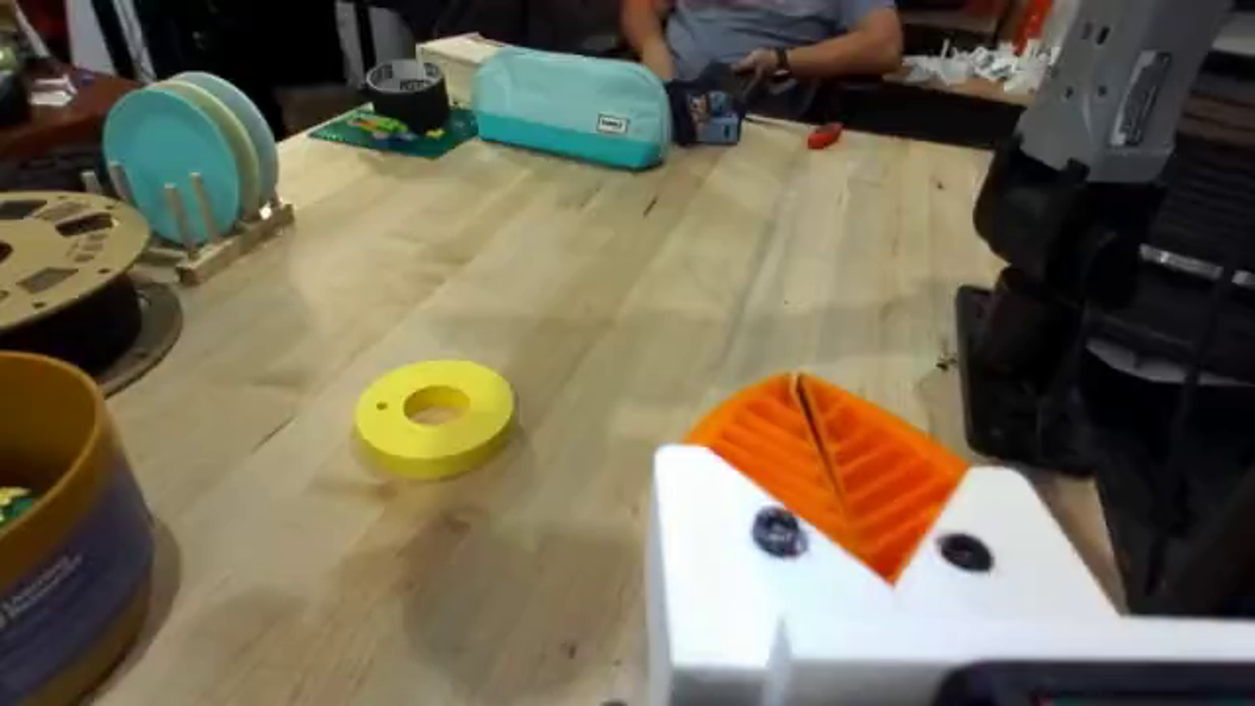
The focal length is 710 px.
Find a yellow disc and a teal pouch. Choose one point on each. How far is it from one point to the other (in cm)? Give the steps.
Yellow disc: pixel (434, 414), depth ≈ 42.6 cm
Teal pouch: pixel (577, 106), depth ≈ 76.1 cm
Offset in the image plane ≈ 30.9 cm
Depth offset = 76.1 - 42.6 = 33.5 cm
Distance = sqrt(offset in the image plane^2 + depth offset^2) = sqrt(30.9^2 + 33.5^2) = 45.6 cm
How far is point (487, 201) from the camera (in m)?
0.687
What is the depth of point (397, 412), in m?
0.406
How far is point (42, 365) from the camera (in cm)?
30.0
